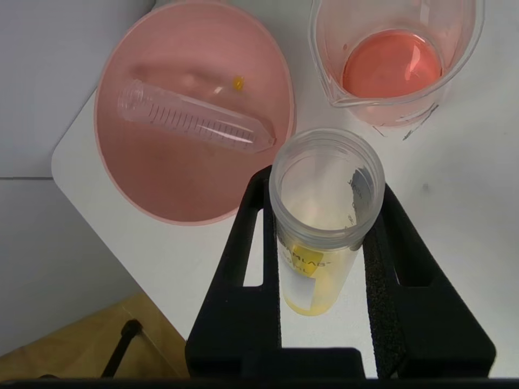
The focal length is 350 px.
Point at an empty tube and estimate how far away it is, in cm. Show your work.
Position in the image: (195, 115)
Endpoints: (118, 95), (270, 145)
Apparent span = √((270 − 118)² + (145 − 95)²) = 160 px
Physical span ≈ 11.9 cm
Distance = focal length × physical span ÷ apparent span = 350 × 11.9 ÷ 160 = 26.0 cm
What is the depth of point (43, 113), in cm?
31.7
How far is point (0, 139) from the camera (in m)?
0.303
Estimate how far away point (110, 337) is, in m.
1.351
